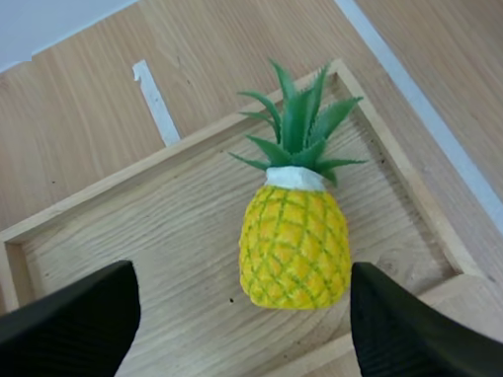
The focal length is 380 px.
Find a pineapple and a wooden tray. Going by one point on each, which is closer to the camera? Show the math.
Pineapple: pixel (294, 260), depth ≈ 18.0 cm
Wooden tray: pixel (210, 349), depth ≈ 22.7 cm
Compare the depths: 18.0 < 22.7
Answer: pineapple
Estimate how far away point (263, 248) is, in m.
0.184
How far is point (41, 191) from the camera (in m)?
0.282
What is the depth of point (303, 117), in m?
0.198
